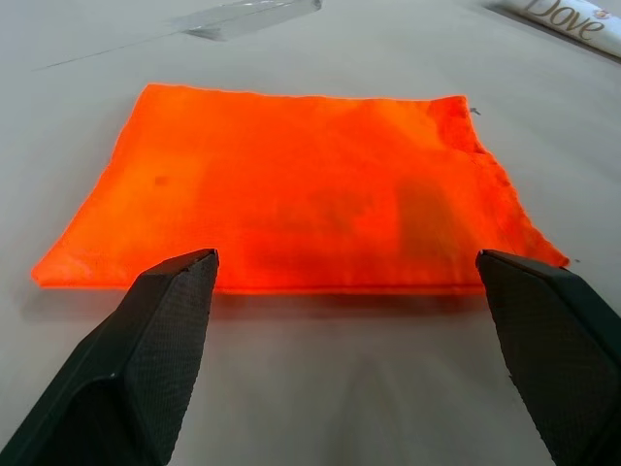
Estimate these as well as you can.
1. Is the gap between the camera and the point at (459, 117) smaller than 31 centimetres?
Yes
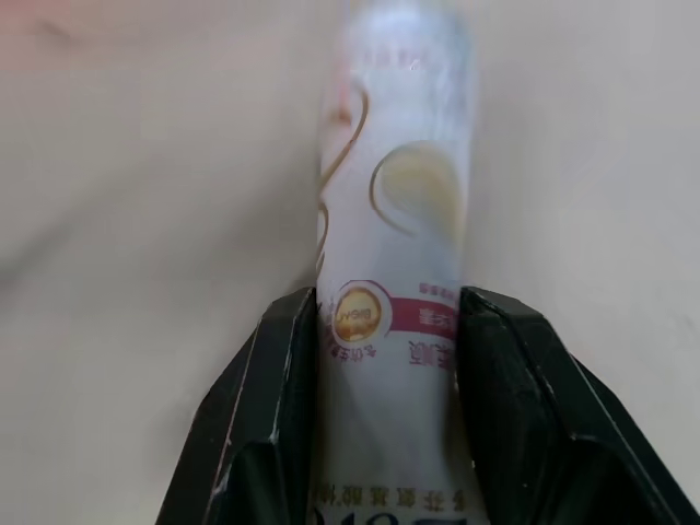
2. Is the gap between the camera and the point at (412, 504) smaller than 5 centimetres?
No
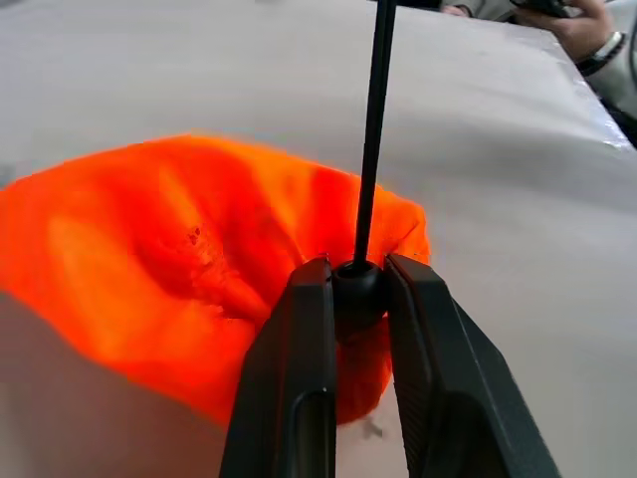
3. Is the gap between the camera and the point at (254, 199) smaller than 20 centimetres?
Yes
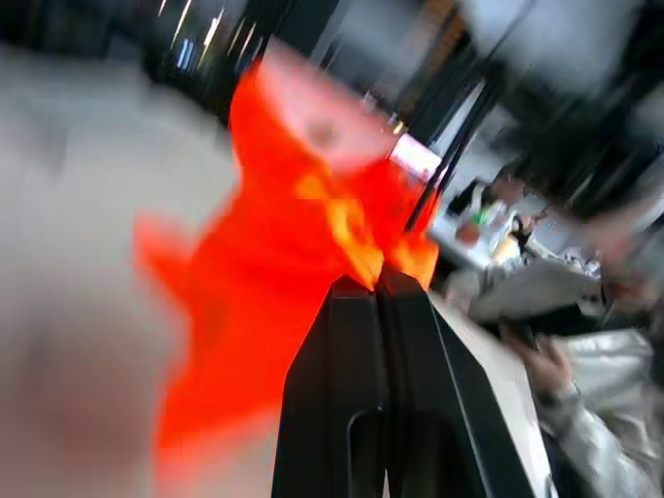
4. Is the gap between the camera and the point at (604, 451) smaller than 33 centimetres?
No
